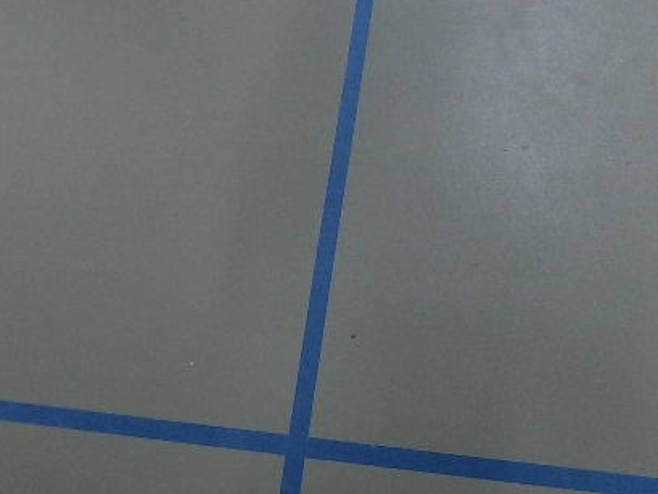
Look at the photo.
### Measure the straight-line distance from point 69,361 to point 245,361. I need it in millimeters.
Point 69,361 and point 245,361 sit about 94 millimeters from each other.

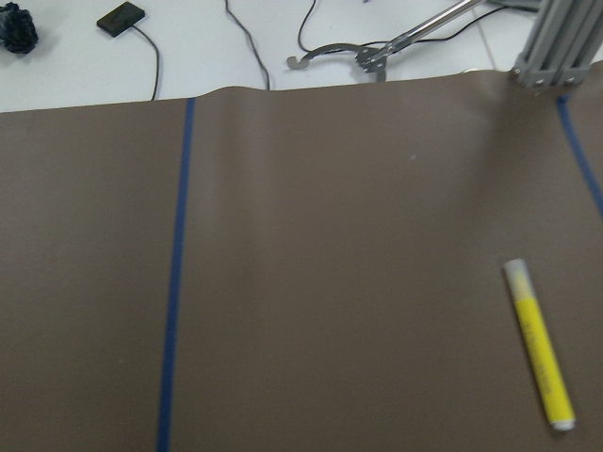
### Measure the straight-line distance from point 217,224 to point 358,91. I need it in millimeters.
Point 217,224 and point 358,91 sit about 215 millimeters from each other.

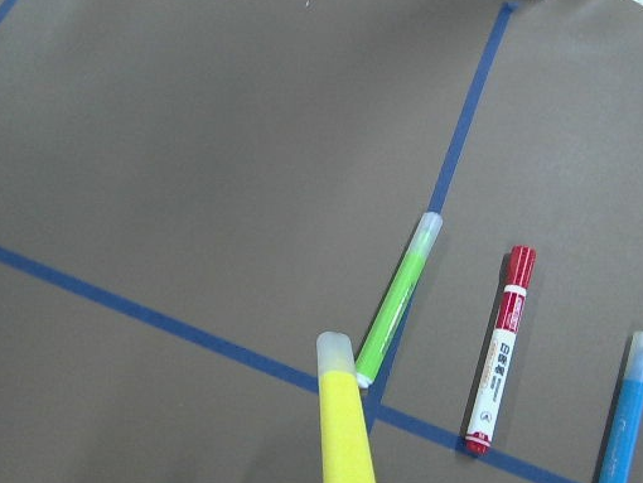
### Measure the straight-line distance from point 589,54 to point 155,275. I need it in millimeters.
Point 589,54 and point 155,275 sit about 399 millimeters from each other.

